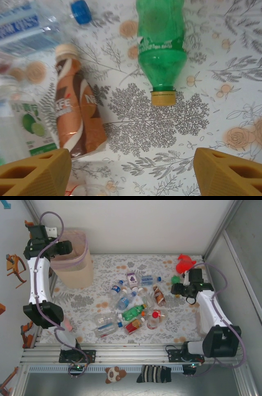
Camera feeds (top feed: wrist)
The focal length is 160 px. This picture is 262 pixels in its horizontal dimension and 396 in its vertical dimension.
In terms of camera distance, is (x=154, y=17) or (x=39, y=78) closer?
(x=154, y=17)

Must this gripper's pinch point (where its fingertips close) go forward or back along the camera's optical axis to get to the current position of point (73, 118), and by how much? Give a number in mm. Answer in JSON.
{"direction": "forward", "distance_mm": 101}

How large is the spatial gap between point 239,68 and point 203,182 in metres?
0.19

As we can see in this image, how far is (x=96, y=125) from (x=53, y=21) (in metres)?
0.16

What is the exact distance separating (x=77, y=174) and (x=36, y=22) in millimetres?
230

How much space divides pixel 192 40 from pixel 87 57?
16.3 centimetres

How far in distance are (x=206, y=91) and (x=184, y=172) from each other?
0.381 ft

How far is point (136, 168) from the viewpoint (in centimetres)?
23.5

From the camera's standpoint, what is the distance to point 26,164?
0.235 feet

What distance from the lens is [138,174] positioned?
0.769 feet

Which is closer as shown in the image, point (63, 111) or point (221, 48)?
point (63, 111)

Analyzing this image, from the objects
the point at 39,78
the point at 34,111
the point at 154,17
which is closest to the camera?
the point at 154,17

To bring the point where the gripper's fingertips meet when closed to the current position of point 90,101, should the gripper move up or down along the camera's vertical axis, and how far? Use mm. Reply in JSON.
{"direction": "up", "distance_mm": 30}

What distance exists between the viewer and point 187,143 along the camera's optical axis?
0.22 metres

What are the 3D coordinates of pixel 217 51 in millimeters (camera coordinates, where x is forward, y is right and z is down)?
(224, 120, -65)

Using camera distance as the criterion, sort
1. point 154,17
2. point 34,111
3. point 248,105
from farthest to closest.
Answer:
point 34,111
point 248,105
point 154,17

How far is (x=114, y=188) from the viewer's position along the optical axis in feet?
0.79

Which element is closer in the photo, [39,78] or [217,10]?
[217,10]

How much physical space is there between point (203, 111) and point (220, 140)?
0.04 meters

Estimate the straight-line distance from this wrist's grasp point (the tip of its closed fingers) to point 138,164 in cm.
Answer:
15.6

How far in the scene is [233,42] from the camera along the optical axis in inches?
8.68

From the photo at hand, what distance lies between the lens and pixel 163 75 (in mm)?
191

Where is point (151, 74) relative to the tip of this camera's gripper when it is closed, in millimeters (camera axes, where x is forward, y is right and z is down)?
(103, 24, -62)

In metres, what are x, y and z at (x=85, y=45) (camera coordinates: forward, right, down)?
(0.262, -0.075, -0.085)

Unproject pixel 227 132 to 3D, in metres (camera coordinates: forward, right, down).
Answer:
(0.216, 0.129, 0.047)

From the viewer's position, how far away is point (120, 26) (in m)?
0.25

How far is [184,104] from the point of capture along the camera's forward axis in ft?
0.75
